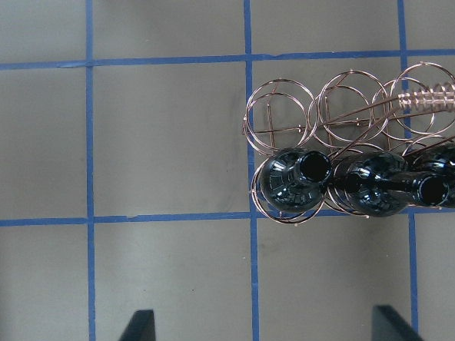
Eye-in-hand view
1. gripper to the bottle near (295, 176): go left or go right?
That's right.
2. Is moving up or moving down in the wrist cam view what aims the gripper at the bottle near (295, 176)?
Up.
3. How much does the wrist need to advance for the fingertips to be even with the bottle near (295, 176)?
Estimated 139mm.
